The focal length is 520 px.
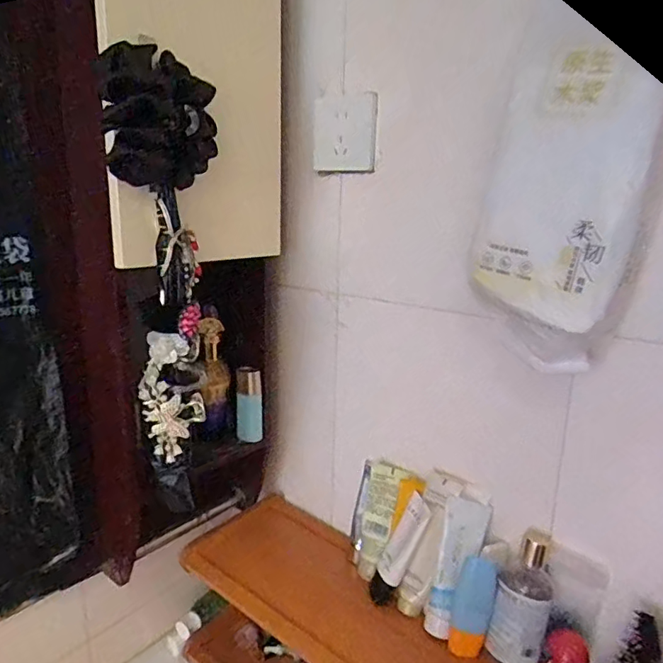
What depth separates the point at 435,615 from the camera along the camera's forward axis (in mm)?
574

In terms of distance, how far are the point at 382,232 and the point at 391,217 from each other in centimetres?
2.3

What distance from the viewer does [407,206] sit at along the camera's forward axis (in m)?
0.563

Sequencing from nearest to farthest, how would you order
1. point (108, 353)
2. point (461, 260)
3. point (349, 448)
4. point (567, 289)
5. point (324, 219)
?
1. point (567, 289)
2. point (461, 260)
3. point (108, 353)
4. point (324, 219)
5. point (349, 448)

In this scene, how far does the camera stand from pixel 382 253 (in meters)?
0.608

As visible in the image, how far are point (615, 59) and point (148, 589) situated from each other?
2.777 ft

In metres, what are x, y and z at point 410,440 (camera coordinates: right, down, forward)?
(0.107, 0.147, 0.699)

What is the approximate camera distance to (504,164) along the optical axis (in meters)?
0.436

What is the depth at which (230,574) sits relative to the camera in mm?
658

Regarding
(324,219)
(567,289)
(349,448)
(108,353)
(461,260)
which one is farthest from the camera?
(349,448)

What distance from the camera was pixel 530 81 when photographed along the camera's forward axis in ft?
1.368

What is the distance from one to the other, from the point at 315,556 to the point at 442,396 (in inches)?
10.99

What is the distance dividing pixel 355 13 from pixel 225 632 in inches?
31.91

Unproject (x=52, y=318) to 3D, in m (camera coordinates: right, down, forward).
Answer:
(-0.299, -0.014, 0.555)

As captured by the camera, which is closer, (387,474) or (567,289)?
(567,289)

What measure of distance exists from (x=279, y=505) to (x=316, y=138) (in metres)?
0.533

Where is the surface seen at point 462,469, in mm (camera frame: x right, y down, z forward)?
(172, 180, 679)

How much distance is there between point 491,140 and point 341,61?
0.248 m

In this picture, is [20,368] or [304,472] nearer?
[20,368]

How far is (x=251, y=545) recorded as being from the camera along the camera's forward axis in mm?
710

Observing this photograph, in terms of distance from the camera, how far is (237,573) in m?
0.658

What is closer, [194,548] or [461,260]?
[461,260]

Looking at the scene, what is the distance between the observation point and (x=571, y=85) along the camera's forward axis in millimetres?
385
